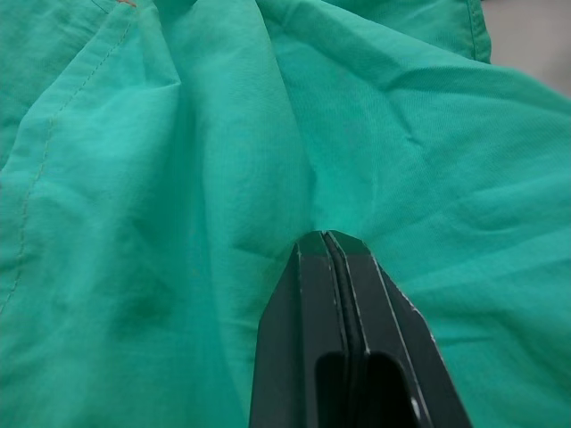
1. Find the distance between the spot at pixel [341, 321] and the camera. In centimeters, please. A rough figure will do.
6cm.
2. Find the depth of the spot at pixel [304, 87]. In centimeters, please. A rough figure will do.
12cm.
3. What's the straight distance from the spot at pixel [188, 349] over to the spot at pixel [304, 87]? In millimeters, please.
86mm.
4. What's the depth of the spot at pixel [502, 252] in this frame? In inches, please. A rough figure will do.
3in.
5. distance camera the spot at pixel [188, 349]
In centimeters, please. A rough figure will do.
8cm.
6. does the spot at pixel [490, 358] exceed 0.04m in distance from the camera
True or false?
True.
